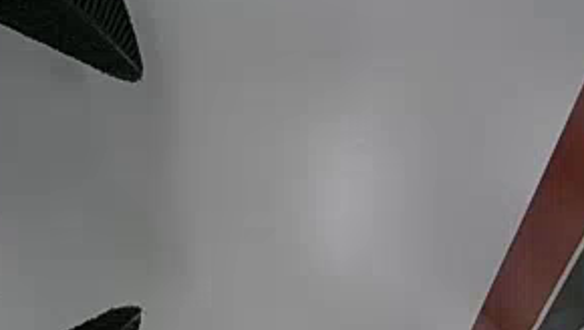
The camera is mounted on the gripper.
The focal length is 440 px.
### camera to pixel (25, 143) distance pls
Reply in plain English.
Roughly 7.7 inches.

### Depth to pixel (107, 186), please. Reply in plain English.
It's about 8.7 inches away.

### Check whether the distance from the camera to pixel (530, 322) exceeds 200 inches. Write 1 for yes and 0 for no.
0

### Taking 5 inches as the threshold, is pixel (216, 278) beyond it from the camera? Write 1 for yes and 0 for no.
1

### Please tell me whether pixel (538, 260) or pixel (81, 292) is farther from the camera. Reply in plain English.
It would be pixel (538, 260).

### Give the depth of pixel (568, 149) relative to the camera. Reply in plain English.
Its depth is about 81.4 inches.

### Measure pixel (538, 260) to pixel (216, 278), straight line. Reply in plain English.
About 109.6 inches apart.

